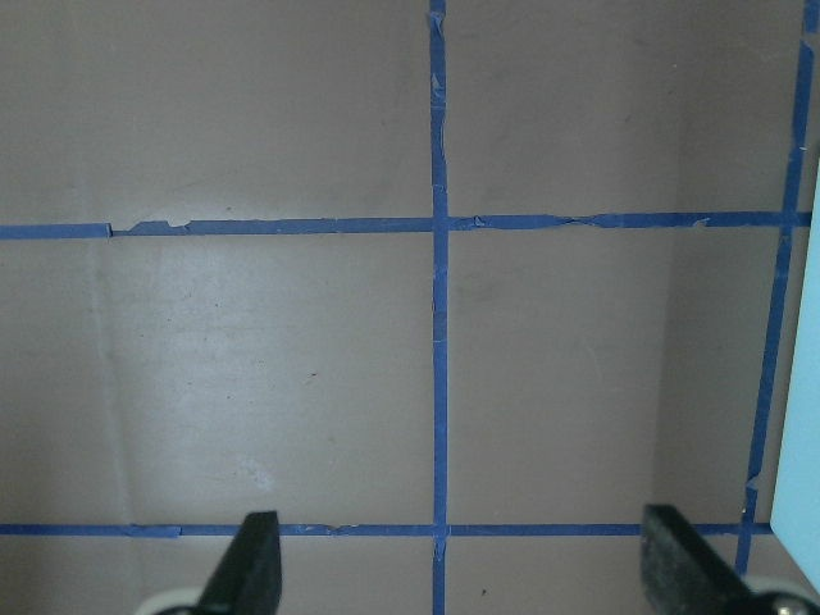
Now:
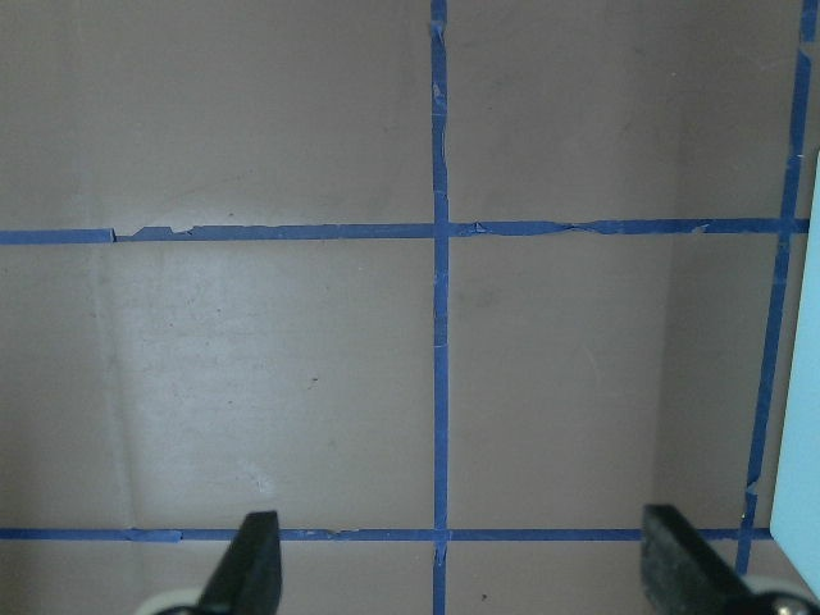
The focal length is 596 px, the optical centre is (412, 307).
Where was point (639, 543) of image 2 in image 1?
[639, 541]
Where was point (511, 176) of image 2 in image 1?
[511, 169]
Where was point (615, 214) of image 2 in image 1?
[615, 208]
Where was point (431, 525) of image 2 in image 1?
[430, 521]
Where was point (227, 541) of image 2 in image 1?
[226, 538]
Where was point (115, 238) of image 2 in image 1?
[112, 233]
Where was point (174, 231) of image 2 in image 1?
[172, 225]
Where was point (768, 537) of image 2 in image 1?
[768, 532]
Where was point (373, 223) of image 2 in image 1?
[371, 217]
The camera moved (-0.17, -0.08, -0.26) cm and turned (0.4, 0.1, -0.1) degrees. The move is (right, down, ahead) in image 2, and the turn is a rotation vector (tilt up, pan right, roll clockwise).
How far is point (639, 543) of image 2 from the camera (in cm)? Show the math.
Same point in image 1: (639, 541)
Lens distortion: small
Corrected for the turn = (639, 541) rotated by (-0.4, -0.1, 0.1) degrees = (638, 546)
Parallax in y = 546 - 543 = 3 px, too small to triangulate
Estimated depth ≈ 46.7 cm
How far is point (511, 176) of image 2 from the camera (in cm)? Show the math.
Same point in image 1: (511, 169)
Lens distortion: small
Corrected for the turn = (511, 169) rotated by (-0.4, -0.1, 0.1) degrees = (510, 174)
Parallax in y = 174 - 176 = -2 px, too small to triangulate
Estimated depth ≈ 40.6 cm
